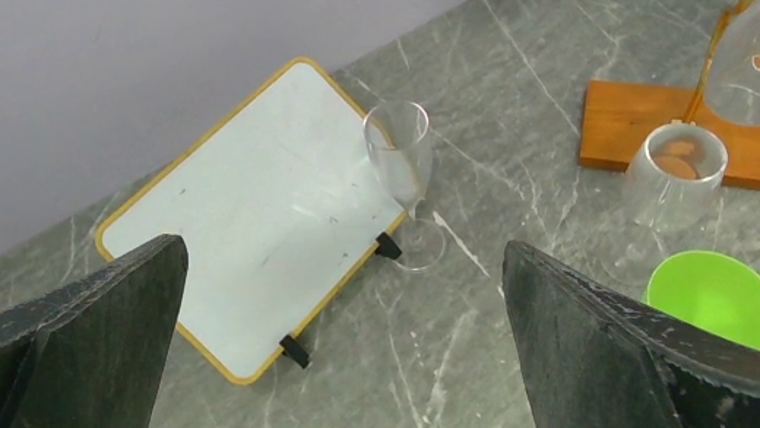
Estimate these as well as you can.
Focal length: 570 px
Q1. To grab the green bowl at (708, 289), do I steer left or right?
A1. right

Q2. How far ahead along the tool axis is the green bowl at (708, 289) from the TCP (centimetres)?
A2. ~13.7 cm

